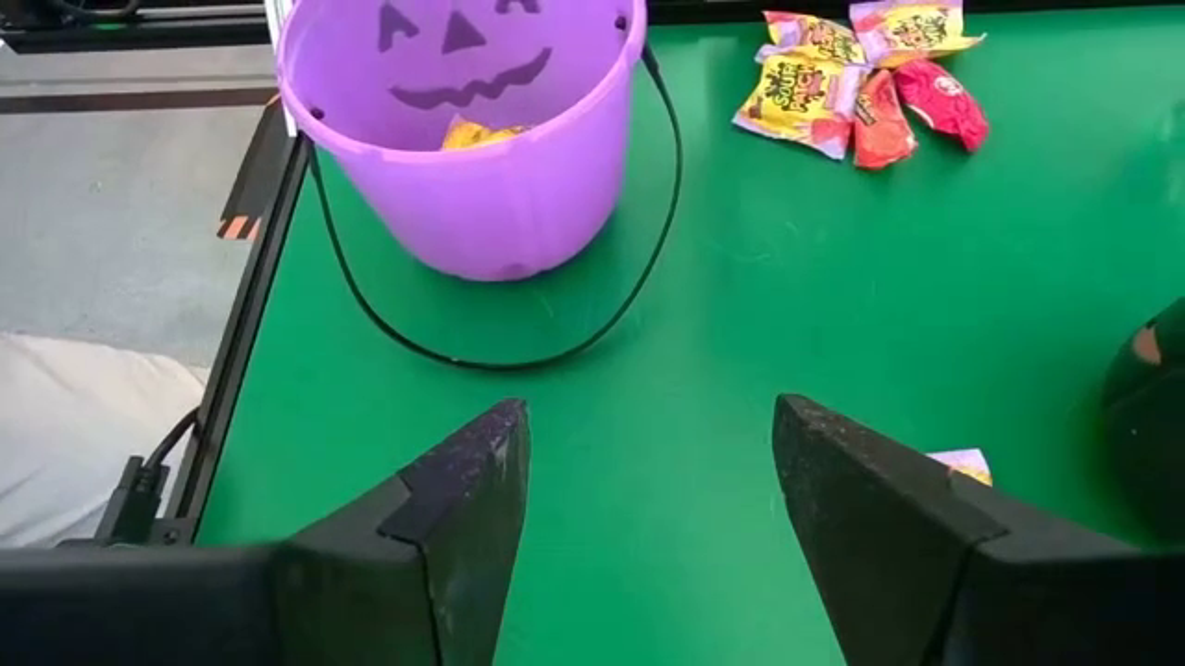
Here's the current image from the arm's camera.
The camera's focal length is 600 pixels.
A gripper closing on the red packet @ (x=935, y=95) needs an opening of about 33 mm.
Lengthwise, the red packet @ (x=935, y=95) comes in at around 75 mm.
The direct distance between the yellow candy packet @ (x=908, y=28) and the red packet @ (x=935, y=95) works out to 74 mm.
